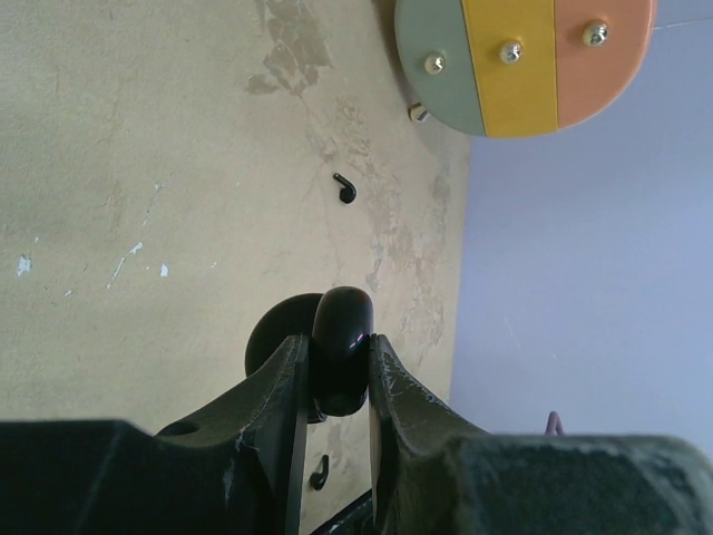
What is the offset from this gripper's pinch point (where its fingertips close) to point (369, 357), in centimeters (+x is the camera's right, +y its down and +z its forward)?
(1.0, 0.1, -1.7)

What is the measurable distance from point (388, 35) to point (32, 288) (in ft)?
1.44

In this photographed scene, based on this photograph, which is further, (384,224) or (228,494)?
(384,224)

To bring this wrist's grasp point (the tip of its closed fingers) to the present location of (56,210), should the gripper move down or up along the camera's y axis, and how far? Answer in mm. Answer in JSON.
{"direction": "up", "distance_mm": 53}

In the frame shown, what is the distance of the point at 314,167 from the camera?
377 millimetres

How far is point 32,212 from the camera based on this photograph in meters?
0.19

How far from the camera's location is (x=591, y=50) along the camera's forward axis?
405mm

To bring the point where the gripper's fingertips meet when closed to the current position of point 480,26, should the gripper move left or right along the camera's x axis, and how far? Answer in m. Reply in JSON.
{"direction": "right", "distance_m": 0.123}

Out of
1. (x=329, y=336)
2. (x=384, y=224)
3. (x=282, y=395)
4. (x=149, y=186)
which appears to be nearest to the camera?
(x=282, y=395)

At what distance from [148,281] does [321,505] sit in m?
0.30

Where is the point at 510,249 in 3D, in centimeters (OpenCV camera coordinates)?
(27.0, -4.0, 78.7)

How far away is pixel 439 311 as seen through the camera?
711 millimetres

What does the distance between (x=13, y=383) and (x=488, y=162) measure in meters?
0.79

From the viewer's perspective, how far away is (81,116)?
205 mm

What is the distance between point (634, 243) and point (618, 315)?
0.12m

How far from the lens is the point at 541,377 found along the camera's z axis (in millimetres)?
740

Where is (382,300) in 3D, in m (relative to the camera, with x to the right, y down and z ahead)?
(0.024, 0.034, 0.515)

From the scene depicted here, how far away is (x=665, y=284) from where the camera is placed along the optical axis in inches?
26.40

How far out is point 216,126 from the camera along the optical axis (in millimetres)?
279

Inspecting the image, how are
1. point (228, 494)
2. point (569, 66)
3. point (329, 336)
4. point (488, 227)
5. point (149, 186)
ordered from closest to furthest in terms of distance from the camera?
1. point (228, 494)
2. point (329, 336)
3. point (149, 186)
4. point (569, 66)
5. point (488, 227)

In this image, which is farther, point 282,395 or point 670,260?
point 670,260

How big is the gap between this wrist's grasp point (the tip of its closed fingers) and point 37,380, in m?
0.15

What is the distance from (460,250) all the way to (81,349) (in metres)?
0.67

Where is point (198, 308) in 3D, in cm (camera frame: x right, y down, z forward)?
(-10.4, 2.3, 27.5)

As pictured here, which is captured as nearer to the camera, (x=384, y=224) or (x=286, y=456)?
(x=286, y=456)

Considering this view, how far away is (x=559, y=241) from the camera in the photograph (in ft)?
2.46

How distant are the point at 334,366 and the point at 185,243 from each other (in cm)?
16.8
